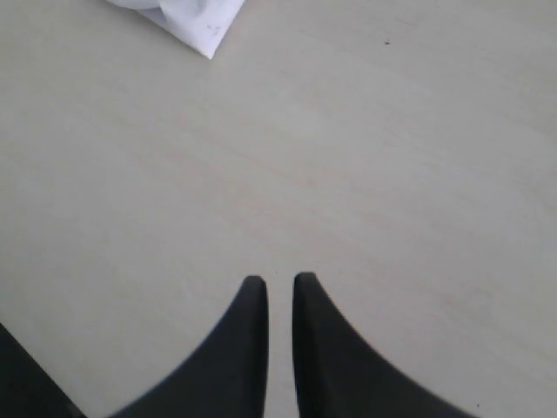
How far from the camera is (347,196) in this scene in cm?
32.8

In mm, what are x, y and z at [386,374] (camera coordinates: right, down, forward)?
(18, 30, 71)

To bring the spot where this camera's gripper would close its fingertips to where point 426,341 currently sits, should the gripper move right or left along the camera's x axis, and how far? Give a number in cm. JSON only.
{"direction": "right", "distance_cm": 9.7}

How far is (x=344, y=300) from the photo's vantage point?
308mm

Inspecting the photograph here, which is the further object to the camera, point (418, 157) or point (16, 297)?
point (16, 297)

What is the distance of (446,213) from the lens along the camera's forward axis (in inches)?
12.01

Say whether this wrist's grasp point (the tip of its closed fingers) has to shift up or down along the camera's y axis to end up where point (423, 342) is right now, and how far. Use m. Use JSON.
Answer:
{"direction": "down", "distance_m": 0.067}

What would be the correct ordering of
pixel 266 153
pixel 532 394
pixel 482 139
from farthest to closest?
pixel 266 153, pixel 482 139, pixel 532 394

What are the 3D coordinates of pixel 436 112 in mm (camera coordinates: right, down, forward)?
(120, -60, 326)

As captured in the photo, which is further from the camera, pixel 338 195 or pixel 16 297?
pixel 16 297

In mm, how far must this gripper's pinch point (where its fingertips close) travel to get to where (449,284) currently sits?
209

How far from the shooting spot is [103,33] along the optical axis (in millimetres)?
448

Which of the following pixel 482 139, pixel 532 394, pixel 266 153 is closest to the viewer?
pixel 532 394

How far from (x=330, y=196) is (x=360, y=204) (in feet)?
0.079

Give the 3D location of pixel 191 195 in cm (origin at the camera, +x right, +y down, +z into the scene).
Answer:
(-7.3, 0.3, 36.7)

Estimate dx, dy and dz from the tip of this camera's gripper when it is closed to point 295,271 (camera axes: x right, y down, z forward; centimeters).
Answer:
(1.2, 2.6, 20.4)

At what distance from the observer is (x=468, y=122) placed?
31.8 centimetres

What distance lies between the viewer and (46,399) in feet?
1.169

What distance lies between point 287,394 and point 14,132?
0.372 meters

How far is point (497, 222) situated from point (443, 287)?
58 millimetres

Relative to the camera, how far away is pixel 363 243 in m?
0.315

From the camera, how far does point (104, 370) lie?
34.6 centimetres

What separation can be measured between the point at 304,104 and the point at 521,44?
0.550 feet

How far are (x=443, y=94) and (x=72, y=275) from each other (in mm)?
343

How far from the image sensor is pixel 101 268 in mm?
373
